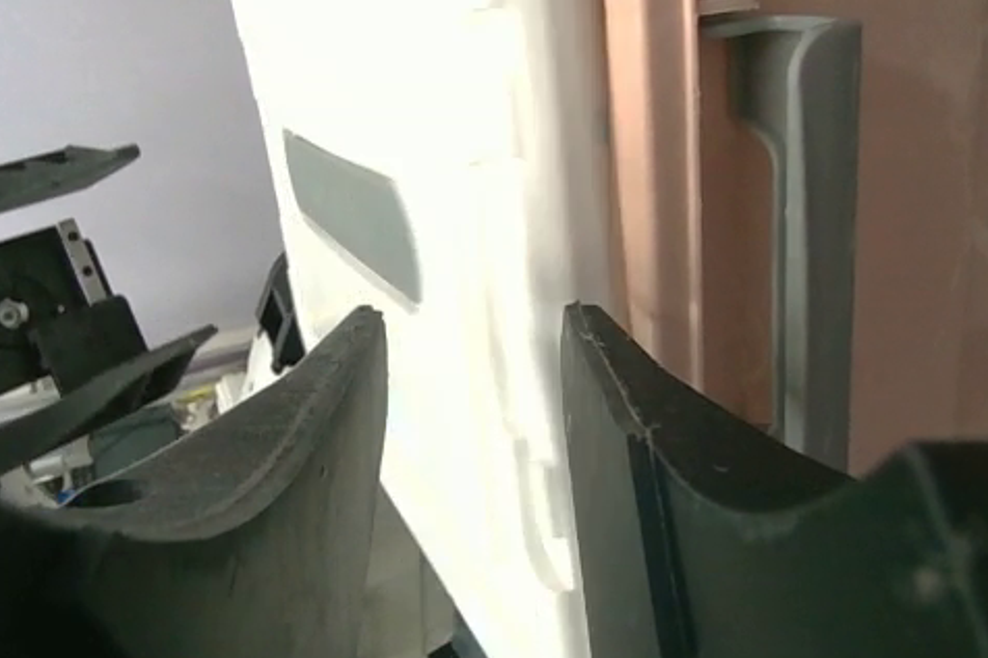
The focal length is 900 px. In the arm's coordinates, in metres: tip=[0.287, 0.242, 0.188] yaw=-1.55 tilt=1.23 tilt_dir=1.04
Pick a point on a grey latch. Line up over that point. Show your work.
Grey latch: pixel (810, 233)
Going straight down, the gripper lands at: (623, 284)
Gap right in the image ≈ 0.020 m
Gap up in the image ≈ 0.015 m
Image right, in the arm's axes = (cos(yaw), sin(yaw)) = (cos(-1.55), sin(-1.55)) = (0.021, -1.000)
Image up, in the arm's axes = (-sin(yaw), cos(yaw)) = (1.000, 0.021)
Move = gap right · image right + gap up · image up = 0.020 · (0.021, -1.000) + 0.015 · (1.000, 0.021) = (0.015, -0.020) m
Target = tip + move = (0.287, 0.242) + (0.015, -0.020) = (0.302, 0.222) m
Distance to move = √(0.015² + (-0.020)²) = 0.025 m
Already lined up (within 0.02 m)? 0.025 ≥ 0.02, so no
